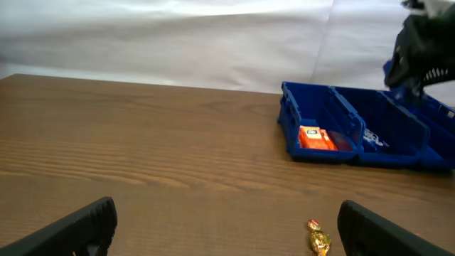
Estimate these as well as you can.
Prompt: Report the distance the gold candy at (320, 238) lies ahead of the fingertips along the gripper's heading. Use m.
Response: roughly 0.107 meters

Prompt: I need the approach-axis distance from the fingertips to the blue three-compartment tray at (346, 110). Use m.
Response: roughly 0.301 meters

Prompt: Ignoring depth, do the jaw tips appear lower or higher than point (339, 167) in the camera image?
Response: lower

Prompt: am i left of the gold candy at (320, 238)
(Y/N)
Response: Y

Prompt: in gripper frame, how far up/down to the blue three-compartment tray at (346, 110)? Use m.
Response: down 0.071 meters

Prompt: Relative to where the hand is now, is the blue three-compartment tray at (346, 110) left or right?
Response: right

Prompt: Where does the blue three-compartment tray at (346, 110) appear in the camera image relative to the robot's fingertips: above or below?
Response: above

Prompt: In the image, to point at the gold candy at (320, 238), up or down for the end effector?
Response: down

